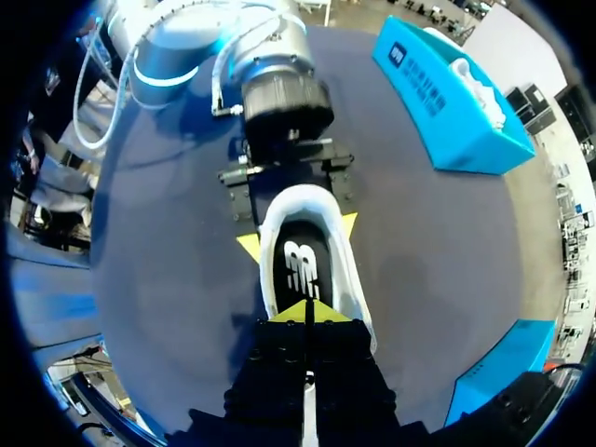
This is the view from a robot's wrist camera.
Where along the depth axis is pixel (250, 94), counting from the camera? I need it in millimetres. I'd estimate 112 mm.
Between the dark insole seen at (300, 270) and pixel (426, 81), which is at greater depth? Pixel (426, 81) is more distant.
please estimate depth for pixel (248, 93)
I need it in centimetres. The camera is 11.3 cm from pixel (248, 93).
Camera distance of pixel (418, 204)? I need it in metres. Pixel (418, 204) sits about 0.262 m away.
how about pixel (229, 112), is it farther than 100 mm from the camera yes
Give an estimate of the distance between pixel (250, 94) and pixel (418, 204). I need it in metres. Around 0.261 m.
